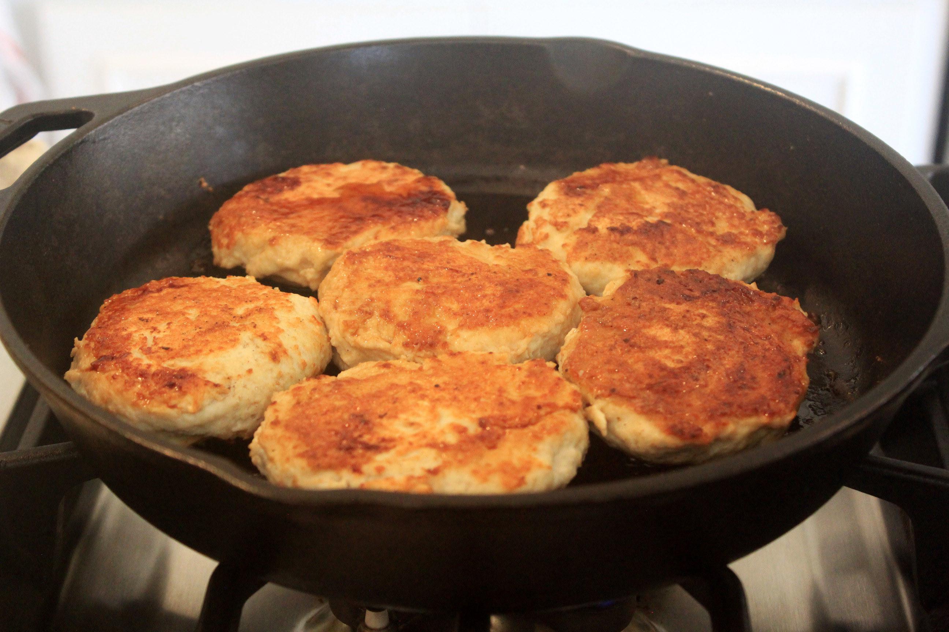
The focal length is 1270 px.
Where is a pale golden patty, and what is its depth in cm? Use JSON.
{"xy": [427, 427], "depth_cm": 35.4}
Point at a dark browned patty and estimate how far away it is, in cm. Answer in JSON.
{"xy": [689, 364], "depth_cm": 38.4}
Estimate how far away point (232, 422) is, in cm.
38.2
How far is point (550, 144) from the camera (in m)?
0.531
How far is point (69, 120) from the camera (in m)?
0.462
